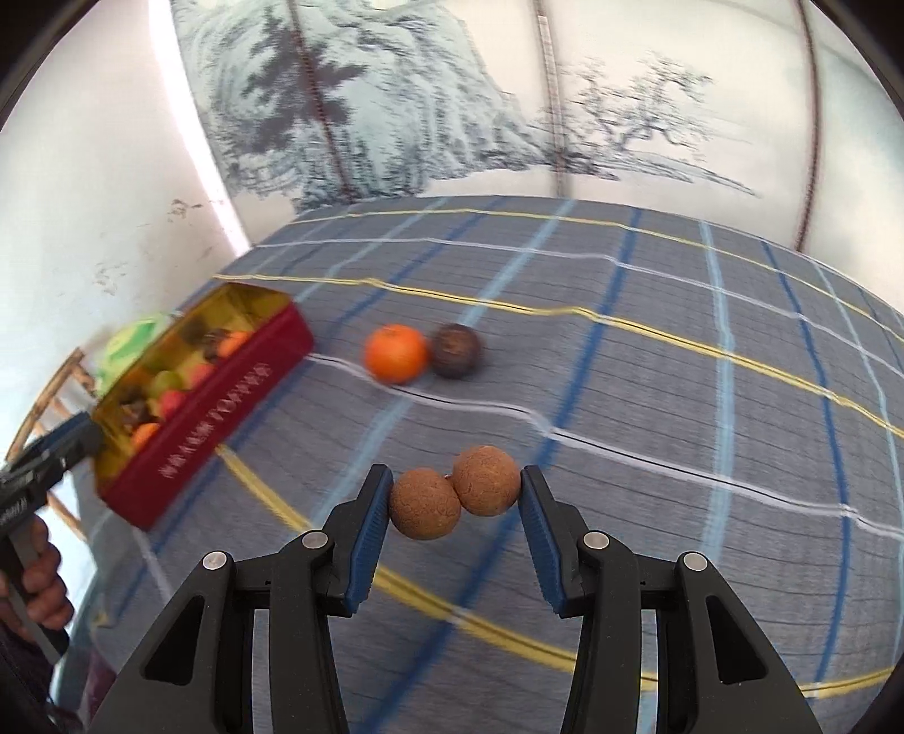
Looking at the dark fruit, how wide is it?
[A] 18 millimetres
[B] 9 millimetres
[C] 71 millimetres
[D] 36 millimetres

[D] 36 millimetres

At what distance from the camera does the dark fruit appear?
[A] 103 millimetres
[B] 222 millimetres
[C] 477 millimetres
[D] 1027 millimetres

[B] 222 millimetres

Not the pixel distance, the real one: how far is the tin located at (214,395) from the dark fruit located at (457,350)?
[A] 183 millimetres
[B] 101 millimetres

[A] 183 millimetres

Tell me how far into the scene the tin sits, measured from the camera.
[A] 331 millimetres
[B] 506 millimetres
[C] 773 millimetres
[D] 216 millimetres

[D] 216 millimetres

